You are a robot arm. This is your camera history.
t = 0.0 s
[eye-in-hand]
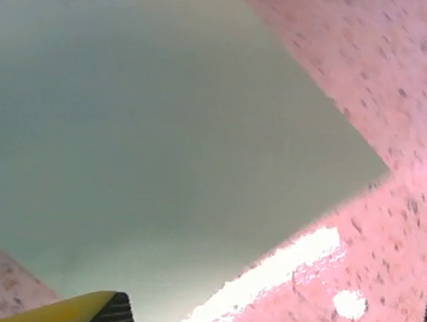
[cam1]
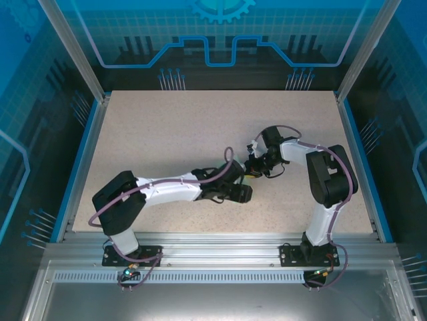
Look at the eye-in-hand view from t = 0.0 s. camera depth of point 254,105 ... 15.3 cm
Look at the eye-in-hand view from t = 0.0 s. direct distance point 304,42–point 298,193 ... 5.2 cm
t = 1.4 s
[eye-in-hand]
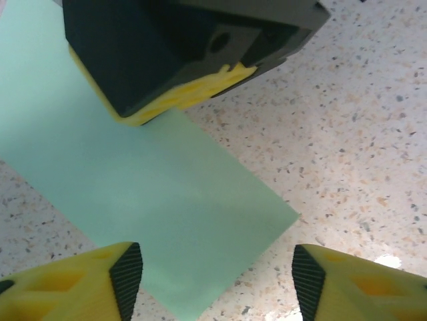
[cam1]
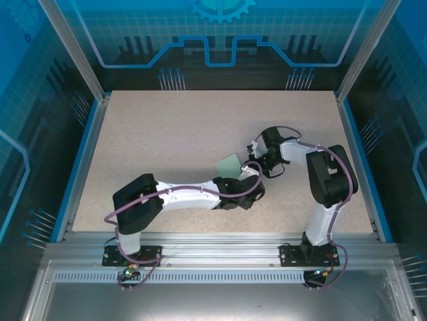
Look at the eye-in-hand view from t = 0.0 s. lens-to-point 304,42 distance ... 15.7 cm
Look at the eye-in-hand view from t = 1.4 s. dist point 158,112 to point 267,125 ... 7.2 cm
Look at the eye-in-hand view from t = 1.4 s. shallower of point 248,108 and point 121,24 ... point 121,24
